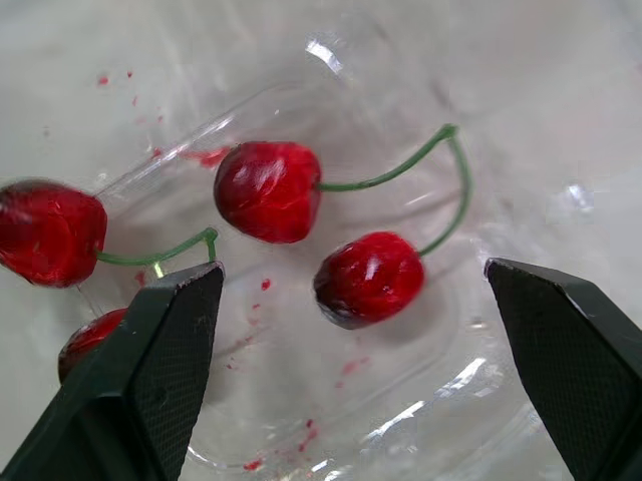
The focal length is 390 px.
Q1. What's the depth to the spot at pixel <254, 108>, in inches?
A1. About 5.0 inches.

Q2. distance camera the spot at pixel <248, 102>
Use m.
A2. Looks like 0.127 meters.

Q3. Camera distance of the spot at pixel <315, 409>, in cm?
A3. Approximately 12.2 centimeters.

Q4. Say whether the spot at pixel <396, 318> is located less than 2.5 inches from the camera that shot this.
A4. no

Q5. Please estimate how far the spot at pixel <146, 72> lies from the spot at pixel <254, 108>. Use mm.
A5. That's roughly 39 millimeters.

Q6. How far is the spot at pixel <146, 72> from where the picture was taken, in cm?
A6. About 13.0 centimeters.

